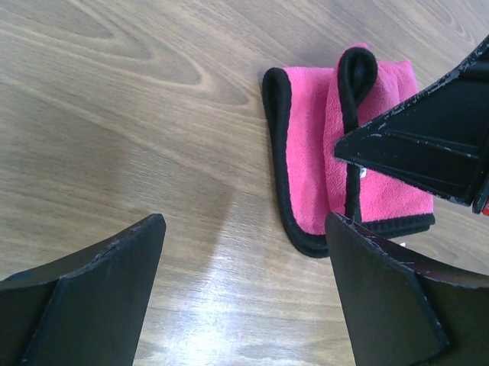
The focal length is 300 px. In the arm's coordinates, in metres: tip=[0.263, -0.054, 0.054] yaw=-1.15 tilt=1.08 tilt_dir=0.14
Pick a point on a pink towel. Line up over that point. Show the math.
Pink towel: at (313, 104)
Spot straight below the gripper: (210, 221)
Error right in the image ≈ 0.075 m
Error up in the image ≈ 0.086 m
Image right, in the arm's axes = (cos(yaw), sin(yaw)) = (cos(-1.15), sin(-1.15)) = (0.408, -0.913)
Image up, in the arm's axes = (-sin(yaw), cos(yaw)) = (0.913, 0.408)
Move = error right × image right + error up × image up = 0.075 × (0.408, -0.913) + 0.086 × (0.913, 0.408) = (0.109, -0.033) m
Target = tip + move = (0.263, -0.054) + (0.109, -0.033) = (0.372, -0.087) m
Length of the move = √(0.109² + (-0.033)²) = 0.114 m
Already lined up (within 0.02 m)? 0.114 ≥ 0.02, so no
